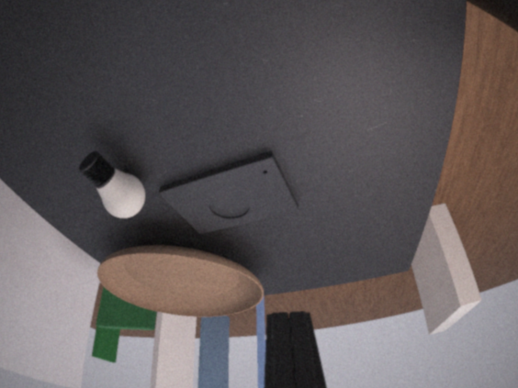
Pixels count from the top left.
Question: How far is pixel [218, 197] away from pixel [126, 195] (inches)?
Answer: 3.8

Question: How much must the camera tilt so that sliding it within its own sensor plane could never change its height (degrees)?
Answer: 50

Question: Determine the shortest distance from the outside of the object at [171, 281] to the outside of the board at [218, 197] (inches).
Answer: 0.9

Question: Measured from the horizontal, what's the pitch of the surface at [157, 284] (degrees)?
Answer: 0

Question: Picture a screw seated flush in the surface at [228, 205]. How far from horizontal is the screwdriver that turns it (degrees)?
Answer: 90

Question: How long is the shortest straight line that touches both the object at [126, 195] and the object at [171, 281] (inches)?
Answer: 2.9

